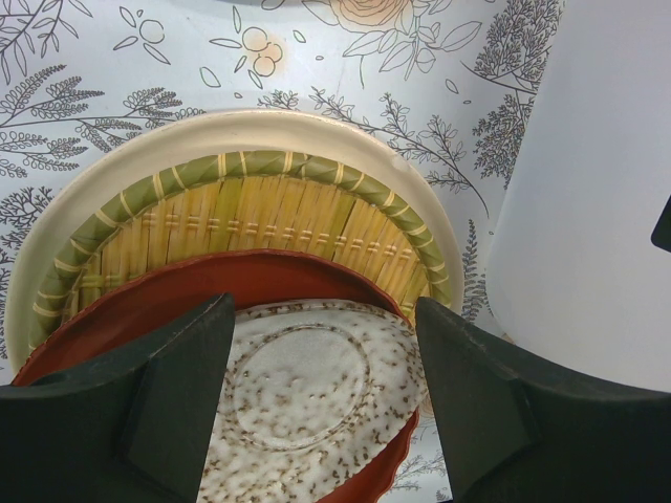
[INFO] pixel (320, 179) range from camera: 15.3 cm
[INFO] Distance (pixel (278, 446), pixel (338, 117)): 15.2 cm
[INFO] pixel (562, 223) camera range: 16.7 cm
